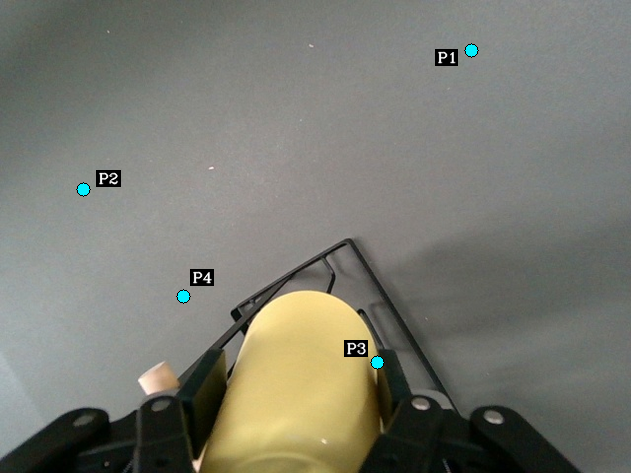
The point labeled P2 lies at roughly 0.372 meters from the camera.
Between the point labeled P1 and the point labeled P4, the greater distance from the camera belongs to the point labeled P4.
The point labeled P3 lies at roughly 0.153 meters from the camera.
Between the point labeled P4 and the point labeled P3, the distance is 0.265 meters.
